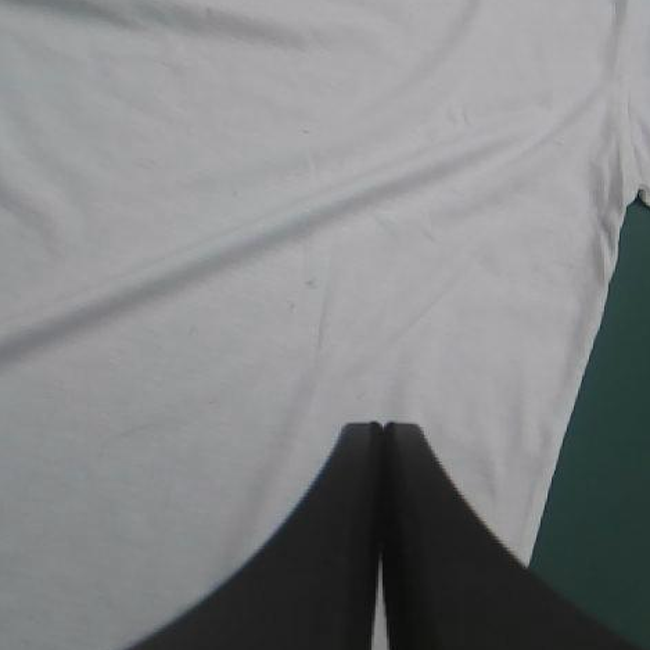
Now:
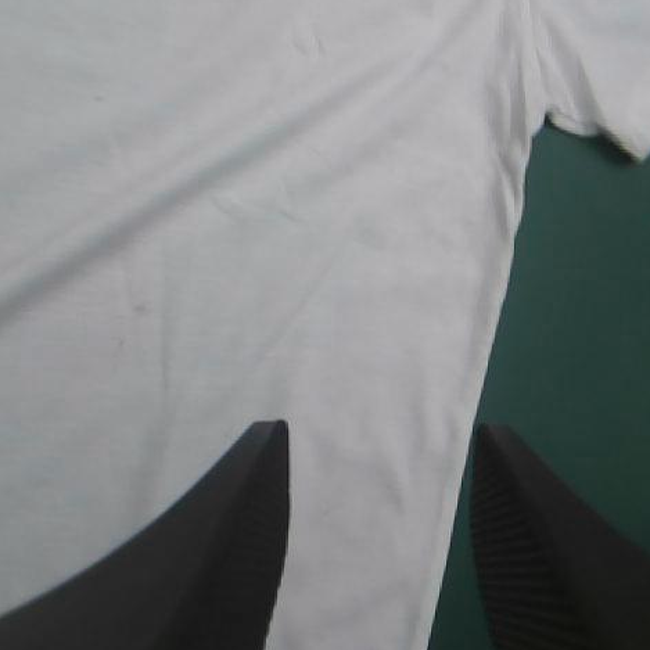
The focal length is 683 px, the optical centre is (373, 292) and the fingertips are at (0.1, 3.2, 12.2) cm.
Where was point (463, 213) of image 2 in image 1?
[566, 258]
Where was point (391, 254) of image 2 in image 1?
[506, 279]
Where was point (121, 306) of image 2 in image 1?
[296, 279]
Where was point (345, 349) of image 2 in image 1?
[461, 348]
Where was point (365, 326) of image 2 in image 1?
[479, 332]
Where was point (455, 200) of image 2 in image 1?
[560, 246]
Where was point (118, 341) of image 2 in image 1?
[290, 304]
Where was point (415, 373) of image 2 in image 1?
[516, 380]
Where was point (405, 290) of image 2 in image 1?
[514, 310]
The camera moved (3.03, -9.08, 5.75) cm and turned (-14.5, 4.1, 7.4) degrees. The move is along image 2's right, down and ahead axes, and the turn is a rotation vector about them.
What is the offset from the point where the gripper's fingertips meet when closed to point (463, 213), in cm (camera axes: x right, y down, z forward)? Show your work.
In image 1: (566, 258)
Lens distortion: small
Without the rotation = (566, 258) rotated by (14.5, -4.1, -7.4) degrees = (505, 58)
Parallax in y = 58 - 213 = -155 px
Pixels from centre = 58 - 292 = -234 px
Depth = (focal length * move down - pixels from centre * move ahead) / parallax = (683 * (-9.08) - (-234) * 5.75) / (-155) = (-6201.64 - (-1345.5)) / (-155) = -4856.14 / (-155) = 31.3 cm
Right of the camera = (x - centre x) * depth / focal length = (463 - 373) * 31.3 / 683 = 4.1 cm
Down from the camera = (y - centre y) * depth / focal length = (213 - 292) * 31.3 / 683 = -3.6 cm
From the fingertips = (right, down, depth) - fingertips = (4.1, -3.6, 31.3) - (0.1, 3.2, 12.2) = (4.0, -6.8, 19.1) cm
Would the fingertips close on that exact spot? no
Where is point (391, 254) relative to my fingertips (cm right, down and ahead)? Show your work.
In image 1: (506, 279)
Lens distortion: small
Without the rotation = (506, 279) rotated by (14.5, -4.1, -7.4) degrees = (446, 88)
Parallax in y = 88 - 254 = -166 px
Pixels from centre = 88 - 292 = -204 px
Depth = (focal length * move down - pixels from centre * move ahead) / parallax = (683 * (-9.08) - (-204) * 5.75) / (-166) = (-6201.64 - (-1173)) / (-166) = -5028.64 / (-166) = 30.3 cm
Right of the camera = (x - centre x) * depth / focal length = (391 - 373) * 30.3 / 683 = 0.8 cm
Down from the camera = (y - centre y) * depth / focal length = (254 - 292) * 30.3 / 683 = -1.7 cm
From the fingertips = (right, down, depth) - fingertips = (0.8, -1.7, 30.3) - (0.1, 3.2, 12.2) = (0.7, -4.9, 18.1) cm
Would the fingertips close on that exact spot? no
